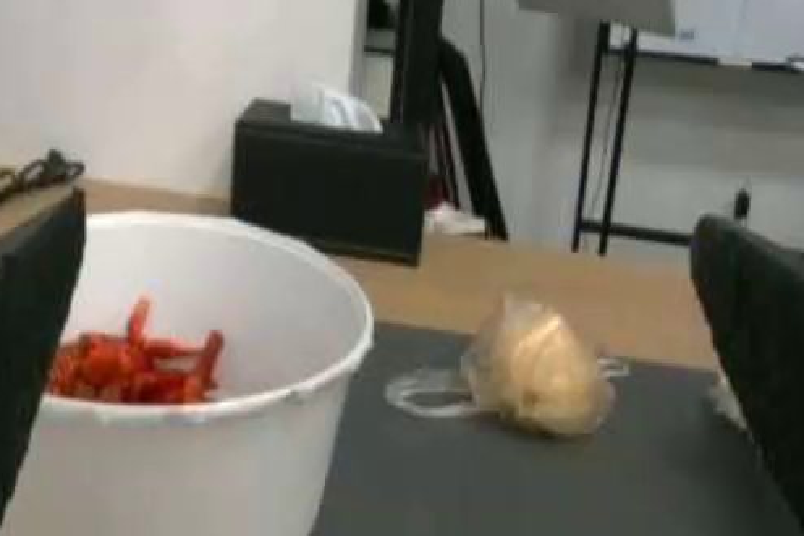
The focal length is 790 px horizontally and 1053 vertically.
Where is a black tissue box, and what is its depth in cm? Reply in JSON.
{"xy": [334, 188], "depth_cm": 79.0}
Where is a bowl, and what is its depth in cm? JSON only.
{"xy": [149, 509], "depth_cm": 34.1}
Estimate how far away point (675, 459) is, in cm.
53.6
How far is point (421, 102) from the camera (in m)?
1.033
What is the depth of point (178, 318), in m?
0.524
